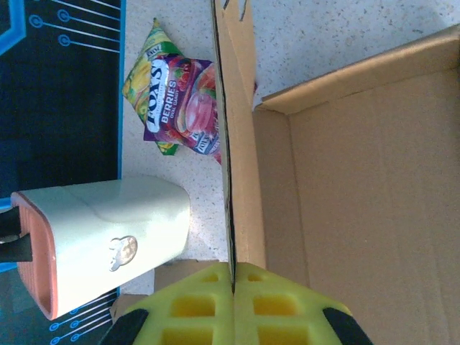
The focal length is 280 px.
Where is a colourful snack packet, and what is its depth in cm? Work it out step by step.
Location: (182, 104)
Opposite edges: (182, 145), (191, 59)
Apparent size = √((191 − 182)² + (145 − 59)²) = 86 px
Physical size ≈ 10.9 cm
Depth = focal length × physical size / apparent size = 280 × 10.9 / 86 = 35.5 cm
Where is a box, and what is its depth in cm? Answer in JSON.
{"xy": [342, 167], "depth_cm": 26.5}
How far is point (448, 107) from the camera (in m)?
0.216
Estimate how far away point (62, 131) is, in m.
0.492
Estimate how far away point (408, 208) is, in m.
0.236
